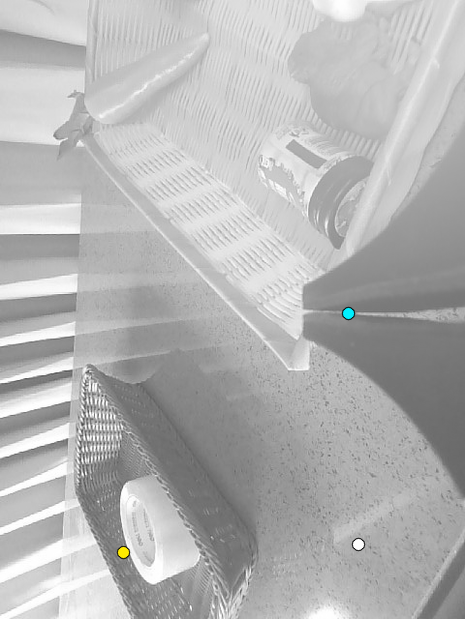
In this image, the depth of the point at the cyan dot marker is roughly 9 centimeters.
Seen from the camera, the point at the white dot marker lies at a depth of 36 centimeters.
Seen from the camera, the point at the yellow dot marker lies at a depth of 64 centimeters.
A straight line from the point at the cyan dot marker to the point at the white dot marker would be 33 centimeters long.
